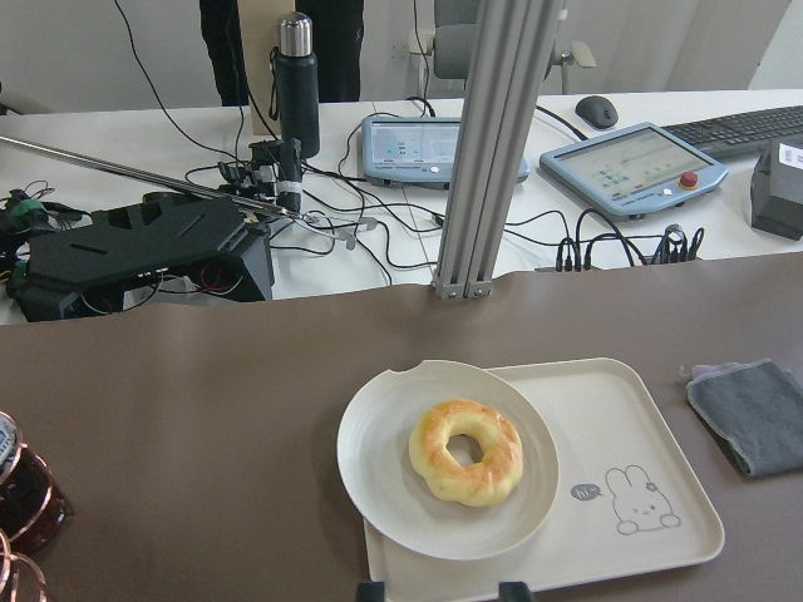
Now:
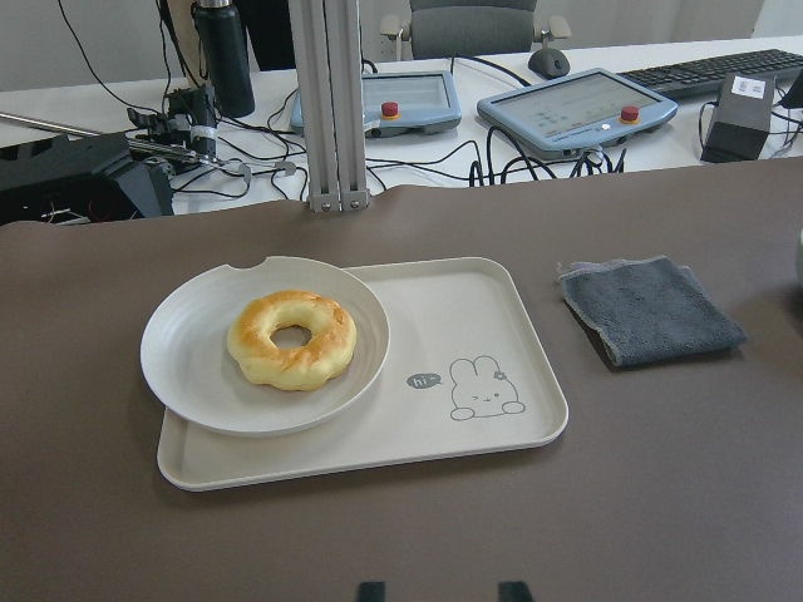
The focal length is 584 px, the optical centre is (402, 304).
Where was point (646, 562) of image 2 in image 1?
out of view
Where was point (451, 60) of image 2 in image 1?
hidden
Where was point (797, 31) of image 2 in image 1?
out of view
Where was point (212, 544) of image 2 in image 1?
out of view
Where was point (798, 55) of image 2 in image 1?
out of view
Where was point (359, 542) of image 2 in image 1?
out of view
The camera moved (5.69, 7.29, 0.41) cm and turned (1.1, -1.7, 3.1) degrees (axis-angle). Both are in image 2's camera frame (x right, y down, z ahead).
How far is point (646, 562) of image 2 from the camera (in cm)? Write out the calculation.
Match in image 1: out of view, so can't triangulate
Depth by eye ~ 37.3 cm
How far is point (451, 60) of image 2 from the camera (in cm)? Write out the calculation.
Match in image 1: hidden, so can't triangulate
Depth by eye ~ 127.4 cm
